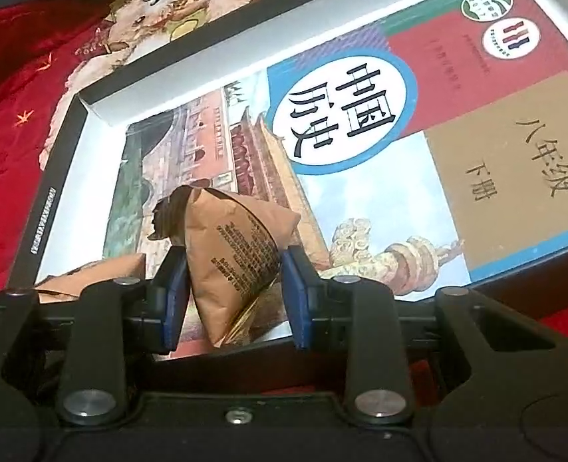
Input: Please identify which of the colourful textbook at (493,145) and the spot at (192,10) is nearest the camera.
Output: the colourful textbook at (493,145)
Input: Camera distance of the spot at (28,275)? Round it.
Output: approximately 25 centimeters
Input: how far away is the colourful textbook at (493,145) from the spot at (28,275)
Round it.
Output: approximately 24 centimeters
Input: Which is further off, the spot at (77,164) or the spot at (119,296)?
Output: the spot at (77,164)
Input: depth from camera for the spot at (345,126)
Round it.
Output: approximately 24 centimeters
